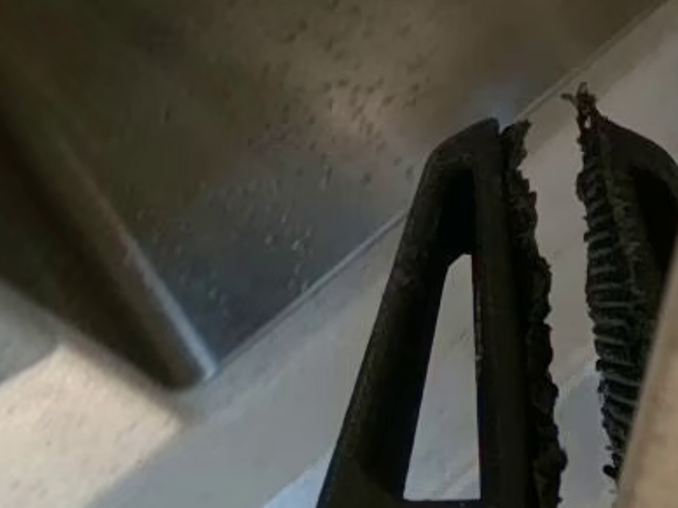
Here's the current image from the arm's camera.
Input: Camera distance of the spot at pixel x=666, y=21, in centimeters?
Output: 40.3 centimeters
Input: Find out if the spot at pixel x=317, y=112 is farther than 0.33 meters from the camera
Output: yes
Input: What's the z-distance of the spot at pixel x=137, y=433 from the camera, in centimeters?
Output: 35.7 centimeters
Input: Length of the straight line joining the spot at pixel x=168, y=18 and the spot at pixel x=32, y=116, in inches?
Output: 2.5 inches
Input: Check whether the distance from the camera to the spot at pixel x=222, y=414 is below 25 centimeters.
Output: no
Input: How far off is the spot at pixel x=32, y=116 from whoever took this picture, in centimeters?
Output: 44.4 centimeters
